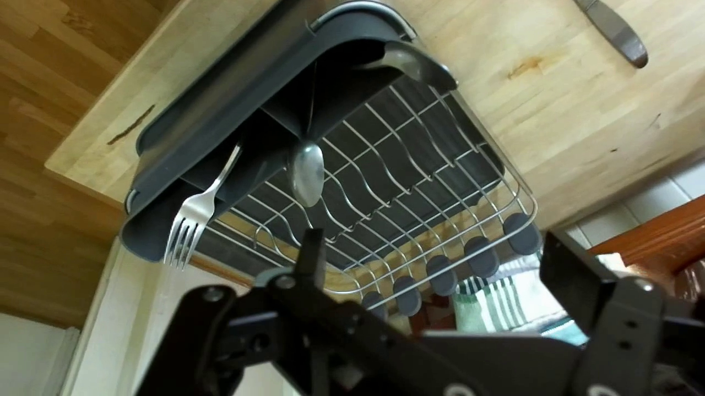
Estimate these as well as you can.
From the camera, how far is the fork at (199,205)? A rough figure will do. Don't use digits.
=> Thirty-four centimetres.
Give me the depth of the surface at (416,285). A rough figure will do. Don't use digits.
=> Fifty-six centimetres.
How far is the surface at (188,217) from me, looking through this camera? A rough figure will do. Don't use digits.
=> Thirty-three centimetres.
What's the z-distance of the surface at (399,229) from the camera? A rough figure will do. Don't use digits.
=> Fifty-seven centimetres.
